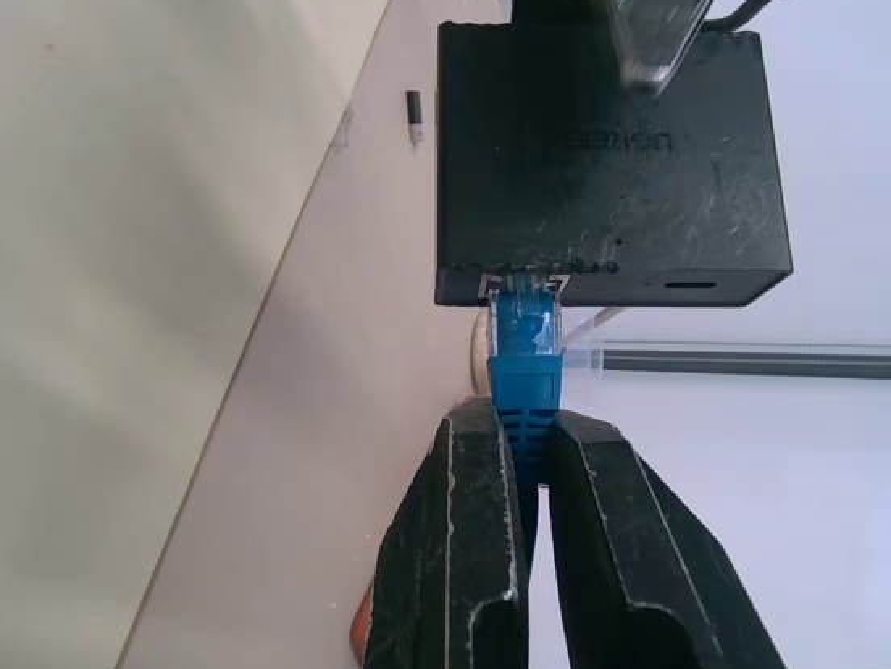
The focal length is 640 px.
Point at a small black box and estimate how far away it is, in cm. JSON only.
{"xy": [644, 196], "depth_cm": 9.9}
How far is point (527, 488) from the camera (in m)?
0.097
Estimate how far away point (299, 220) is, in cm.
25.5
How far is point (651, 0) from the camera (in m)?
0.092
